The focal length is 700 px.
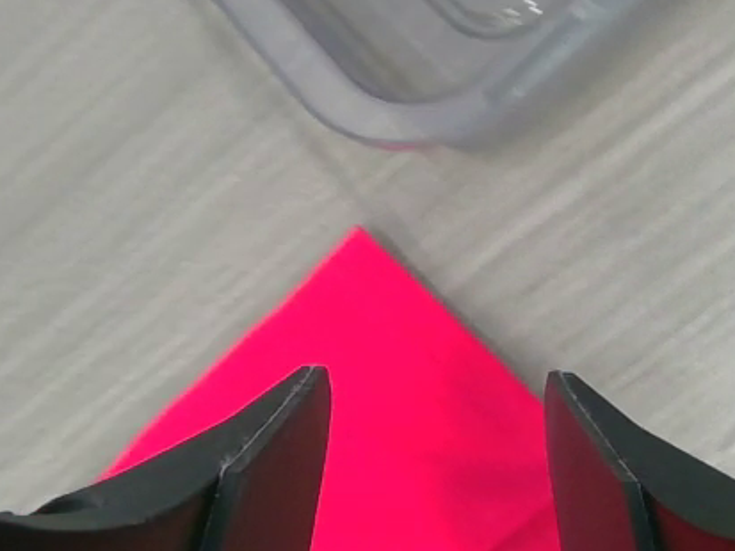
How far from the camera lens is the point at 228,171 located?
1.019 ft

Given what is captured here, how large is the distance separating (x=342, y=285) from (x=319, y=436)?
0.468 feet

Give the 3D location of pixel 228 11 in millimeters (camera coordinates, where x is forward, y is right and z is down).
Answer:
(210, -40, -76)

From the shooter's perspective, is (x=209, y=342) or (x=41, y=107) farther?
(x=41, y=107)

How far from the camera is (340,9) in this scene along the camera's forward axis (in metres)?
0.30

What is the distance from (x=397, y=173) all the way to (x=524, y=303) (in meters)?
0.07

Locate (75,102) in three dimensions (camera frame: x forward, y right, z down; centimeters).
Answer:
(35.3, -13.8, -8.2)

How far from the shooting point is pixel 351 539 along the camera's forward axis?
0.838 feet

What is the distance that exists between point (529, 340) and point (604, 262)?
0.04 metres

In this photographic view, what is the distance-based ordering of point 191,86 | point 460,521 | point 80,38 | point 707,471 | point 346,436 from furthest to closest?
point 80,38 → point 191,86 → point 346,436 → point 460,521 → point 707,471

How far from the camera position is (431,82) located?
0.28m

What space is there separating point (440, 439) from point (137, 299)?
15.0 cm

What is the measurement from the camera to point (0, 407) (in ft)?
1.09

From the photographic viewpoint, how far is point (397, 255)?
27.2cm

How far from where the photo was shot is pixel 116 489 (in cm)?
8.6

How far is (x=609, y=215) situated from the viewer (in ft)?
0.80

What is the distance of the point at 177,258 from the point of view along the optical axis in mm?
312

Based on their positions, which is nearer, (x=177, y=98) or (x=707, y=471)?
(x=707, y=471)

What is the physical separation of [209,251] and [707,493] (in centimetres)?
25.4

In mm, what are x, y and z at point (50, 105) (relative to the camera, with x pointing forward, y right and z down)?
(359, -152, -82)

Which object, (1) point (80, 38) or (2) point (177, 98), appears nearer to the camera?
(2) point (177, 98)

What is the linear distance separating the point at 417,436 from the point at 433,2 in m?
0.17

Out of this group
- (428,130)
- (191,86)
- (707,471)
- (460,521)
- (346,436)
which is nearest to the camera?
(707,471)
